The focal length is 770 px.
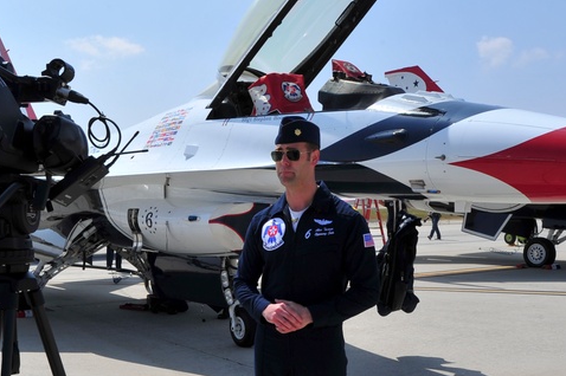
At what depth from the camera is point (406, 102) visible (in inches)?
277

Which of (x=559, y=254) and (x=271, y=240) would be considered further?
(x=559, y=254)

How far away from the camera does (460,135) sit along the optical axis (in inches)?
254

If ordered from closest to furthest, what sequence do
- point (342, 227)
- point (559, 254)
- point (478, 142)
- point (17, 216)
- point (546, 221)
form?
point (17, 216), point (342, 227), point (478, 142), point (546, 221), point (559, 254)

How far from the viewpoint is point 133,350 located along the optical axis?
7.23 m

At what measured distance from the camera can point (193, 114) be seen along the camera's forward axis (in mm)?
7946

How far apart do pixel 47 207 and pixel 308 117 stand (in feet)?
18.0

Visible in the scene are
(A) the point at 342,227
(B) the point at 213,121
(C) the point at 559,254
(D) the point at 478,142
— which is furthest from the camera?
(C) the point at 559,254

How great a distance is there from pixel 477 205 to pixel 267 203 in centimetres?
189

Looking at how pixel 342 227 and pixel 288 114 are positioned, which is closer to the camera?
pixel 342 227

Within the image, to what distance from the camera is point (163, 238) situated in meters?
7.77

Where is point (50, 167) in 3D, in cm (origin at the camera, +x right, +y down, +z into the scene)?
(-52, -5, 167)

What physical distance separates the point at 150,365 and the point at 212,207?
1698mm

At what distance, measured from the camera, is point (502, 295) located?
37.0ft

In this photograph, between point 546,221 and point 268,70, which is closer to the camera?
point 268,70

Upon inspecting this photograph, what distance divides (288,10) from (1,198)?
608cm

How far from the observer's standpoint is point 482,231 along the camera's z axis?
1318cm

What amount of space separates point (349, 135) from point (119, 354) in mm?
2940

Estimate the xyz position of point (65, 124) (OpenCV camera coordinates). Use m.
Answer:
(-0.47, -0.14, 1.64)

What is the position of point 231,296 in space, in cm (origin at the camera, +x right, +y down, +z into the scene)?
(-51, 108, 757)

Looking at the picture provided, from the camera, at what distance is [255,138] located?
7.24 meters

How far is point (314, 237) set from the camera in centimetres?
317

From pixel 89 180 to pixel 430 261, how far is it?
16496 millimetres
